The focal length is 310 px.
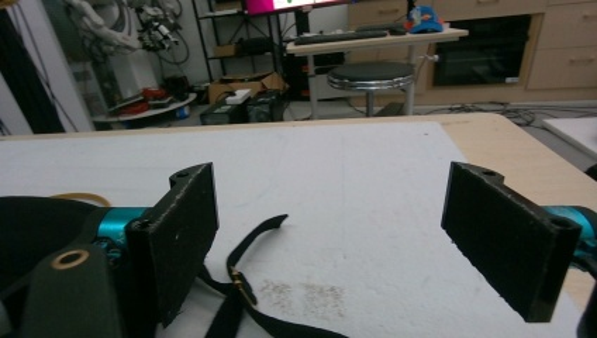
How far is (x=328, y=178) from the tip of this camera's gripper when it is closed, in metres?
0.192

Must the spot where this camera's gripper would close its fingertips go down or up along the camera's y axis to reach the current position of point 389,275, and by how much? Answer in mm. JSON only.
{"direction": "down", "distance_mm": 60}

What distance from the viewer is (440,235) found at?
215 mm

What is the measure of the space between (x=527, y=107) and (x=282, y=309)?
9.169ft

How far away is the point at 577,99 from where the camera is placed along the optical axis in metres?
2.283

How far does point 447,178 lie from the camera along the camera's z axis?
0.282 m

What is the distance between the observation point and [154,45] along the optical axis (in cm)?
279.4

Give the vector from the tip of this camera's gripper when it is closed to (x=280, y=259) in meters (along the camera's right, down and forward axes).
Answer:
(-0.021, 0.056, 0.098)

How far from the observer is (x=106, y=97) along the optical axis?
2836 millimetres

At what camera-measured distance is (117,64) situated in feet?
9.104

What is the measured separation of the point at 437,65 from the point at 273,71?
59.52 inches

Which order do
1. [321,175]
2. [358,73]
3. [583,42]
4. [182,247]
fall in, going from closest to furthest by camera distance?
[182,247], [321,175], [358,73], [583,42]

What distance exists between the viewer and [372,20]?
234.3 cm

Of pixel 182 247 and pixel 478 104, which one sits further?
pixel 478 104

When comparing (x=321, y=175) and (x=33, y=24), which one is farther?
(x=33, y=24)

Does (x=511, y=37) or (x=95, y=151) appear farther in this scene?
(x=511, y=37)

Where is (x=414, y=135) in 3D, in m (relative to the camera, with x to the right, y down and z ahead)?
(0.142, -0.040, 0.375)

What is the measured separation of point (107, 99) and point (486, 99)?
131.00 inches

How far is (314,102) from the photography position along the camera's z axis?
189.7 cm

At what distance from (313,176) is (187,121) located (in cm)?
275.6

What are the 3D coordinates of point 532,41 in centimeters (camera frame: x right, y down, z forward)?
(170.1, -92.2, 220.6)

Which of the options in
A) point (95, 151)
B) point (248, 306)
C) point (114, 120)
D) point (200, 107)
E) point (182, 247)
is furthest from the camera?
point (200, 107)

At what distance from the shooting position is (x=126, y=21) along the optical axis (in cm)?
265.9

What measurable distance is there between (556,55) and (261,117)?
2.188 meters

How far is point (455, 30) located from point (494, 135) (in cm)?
122.8

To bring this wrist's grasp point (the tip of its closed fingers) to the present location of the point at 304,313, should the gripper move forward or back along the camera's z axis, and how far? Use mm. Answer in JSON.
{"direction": "forward", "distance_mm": 59}

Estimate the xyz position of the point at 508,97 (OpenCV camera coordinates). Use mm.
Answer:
(1669, -561, 2411)
